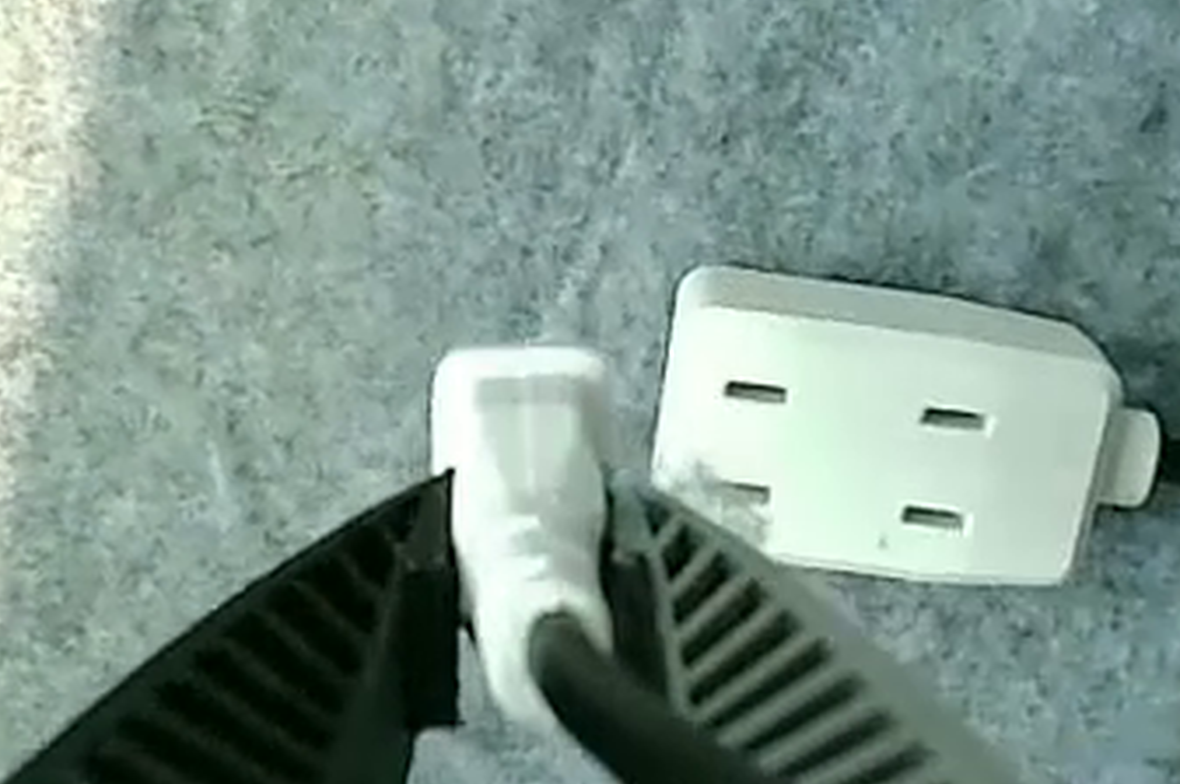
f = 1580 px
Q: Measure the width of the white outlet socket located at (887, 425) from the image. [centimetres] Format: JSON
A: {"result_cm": 3.3}
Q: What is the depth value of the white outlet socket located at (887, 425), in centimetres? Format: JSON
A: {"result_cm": 17.7}
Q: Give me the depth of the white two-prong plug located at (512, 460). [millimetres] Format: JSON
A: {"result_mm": 132}
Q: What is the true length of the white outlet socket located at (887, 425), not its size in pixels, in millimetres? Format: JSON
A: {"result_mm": 59}
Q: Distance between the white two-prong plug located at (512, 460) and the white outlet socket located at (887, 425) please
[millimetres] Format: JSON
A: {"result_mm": 60}
